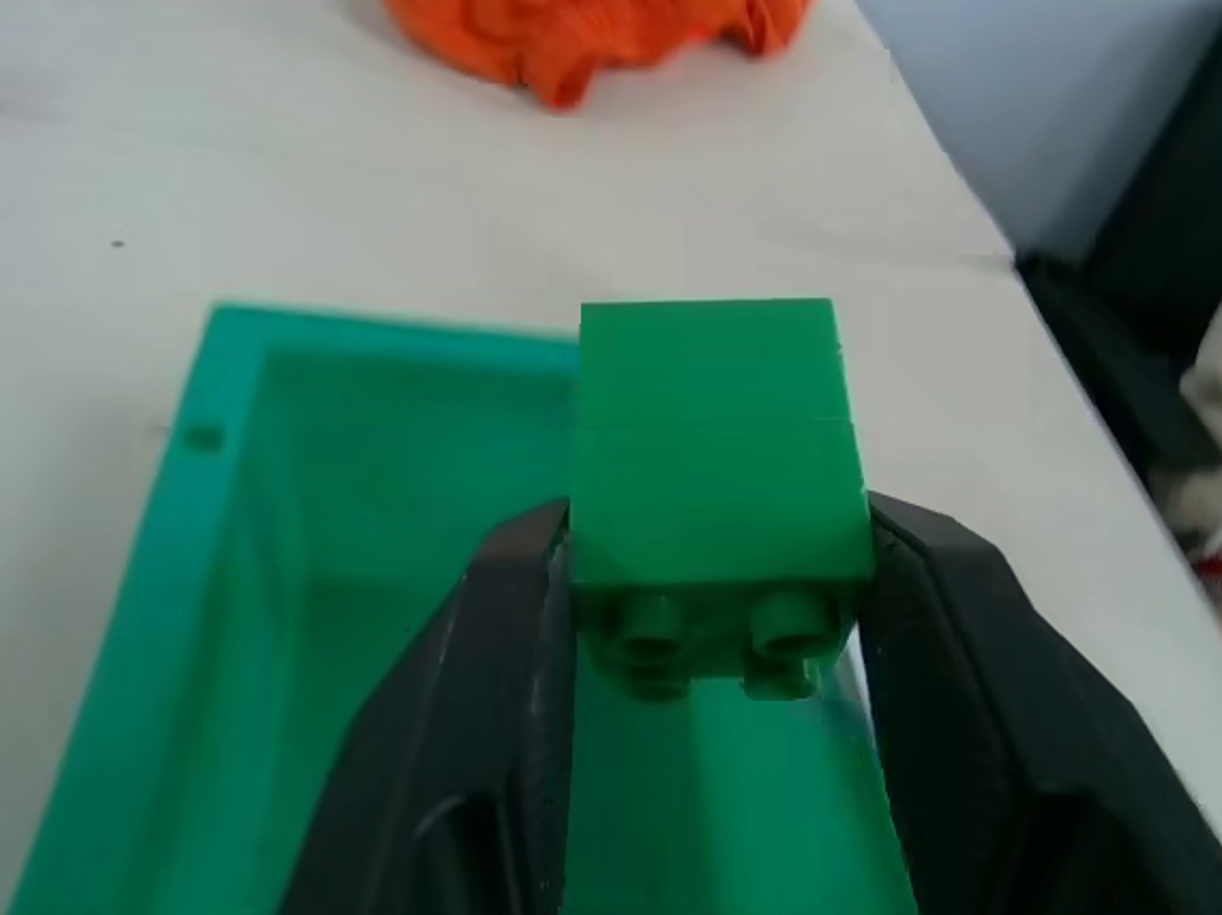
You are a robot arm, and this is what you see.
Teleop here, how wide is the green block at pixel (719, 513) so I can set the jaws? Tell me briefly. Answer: Something like 3.1 centimetres.
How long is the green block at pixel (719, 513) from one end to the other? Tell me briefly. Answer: Around 4.5 centimetres, longest side.
